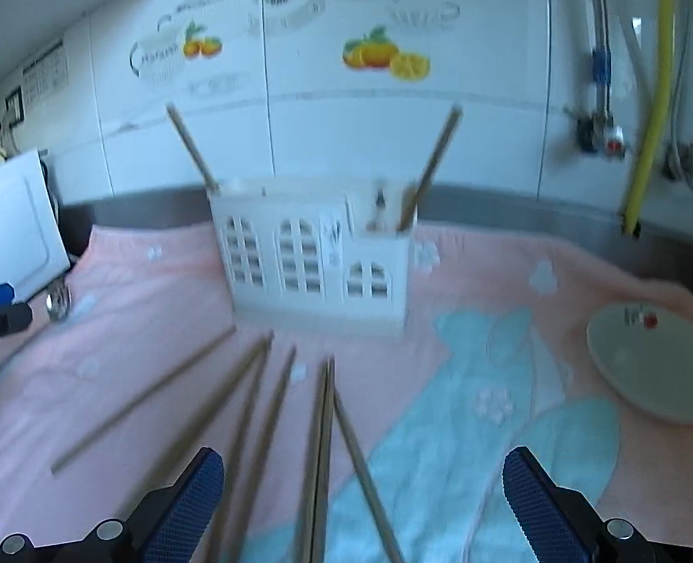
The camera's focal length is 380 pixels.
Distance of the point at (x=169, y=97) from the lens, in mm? It's roughly 469 millimeters from the lens.
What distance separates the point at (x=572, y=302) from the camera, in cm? I'd say 38.9 centimeters.
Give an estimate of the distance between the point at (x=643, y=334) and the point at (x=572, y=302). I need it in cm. roughly 9.6 centimeters
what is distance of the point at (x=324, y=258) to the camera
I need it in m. 0.339 meters or so.
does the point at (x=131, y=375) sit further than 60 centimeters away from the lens No
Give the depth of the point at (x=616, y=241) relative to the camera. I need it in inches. It's roughly 14.6 inches from the lens.
